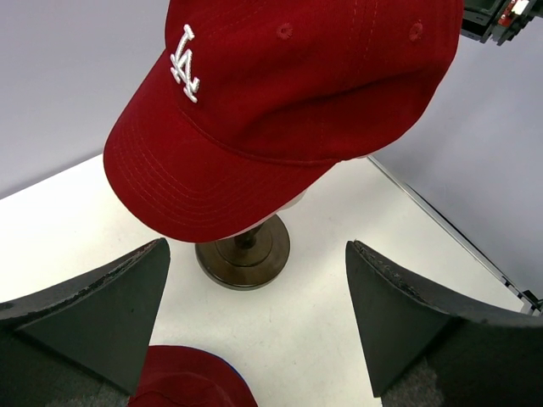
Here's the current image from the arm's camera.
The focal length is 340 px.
What is the Euclidean distance between the spot at (107, 385) and the spot at (360, 70) in centimetres?
Answer: About 16.2 cm.
i need the depth for the spot at (235, 173)
[centimetres]
Answer: About 21.3 cm.
Between the spot at (441, 116) and the spot at (186, 291), what's the distance in centimetres?
Answer: About 54.5 cm.
Need depth of the spot at (415, 186) from the camera. [centimetres]
Answer: About 73.7 cm.
If I drew a straight line from the spot at (415, 186) to the spot at (116, 125), how long would it be in centimetres?
Answer: About 65.3 cm.
Which of the spot at (186, 291) and the spot at (116, 125) is the camera farther from?
Answer: The spot at (186, 291).
How far from the camera would you say the spot at (441, 116) is in centimetres?
Answer: About 61.4 cm.
From where this photo was taken, how far away is the spot at (107, 385) in centimetres?
Answer: About 9.3 cm.
